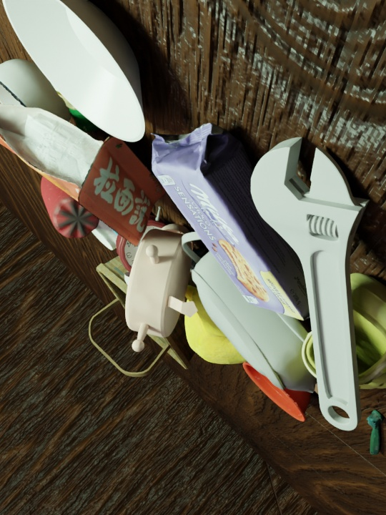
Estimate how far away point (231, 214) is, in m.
0.561
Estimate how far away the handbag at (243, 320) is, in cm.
78.2
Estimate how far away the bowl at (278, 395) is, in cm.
103.5
